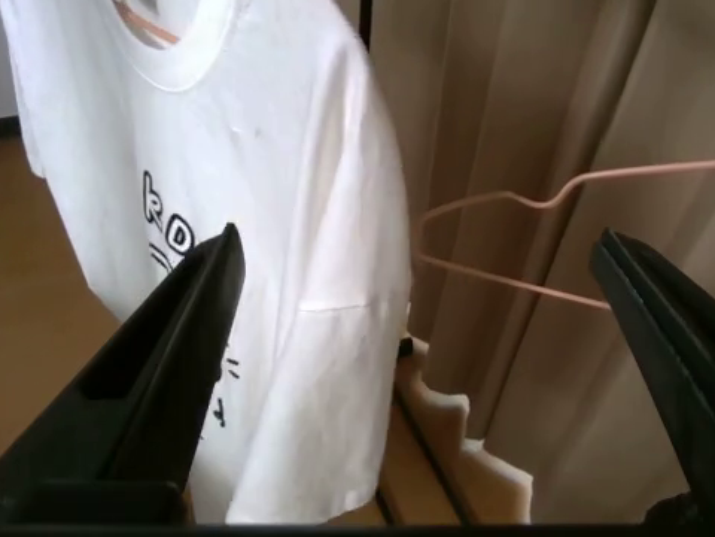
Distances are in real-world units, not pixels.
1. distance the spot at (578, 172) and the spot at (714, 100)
Approx. 21.5 cm
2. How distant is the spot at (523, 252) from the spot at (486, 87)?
Approx. 29.5 cm
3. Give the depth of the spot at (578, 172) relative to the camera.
Approx. 67.2 cm
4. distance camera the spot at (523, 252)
Approx. 85.5 cm
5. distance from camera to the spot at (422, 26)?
Approx. 84.6 cm
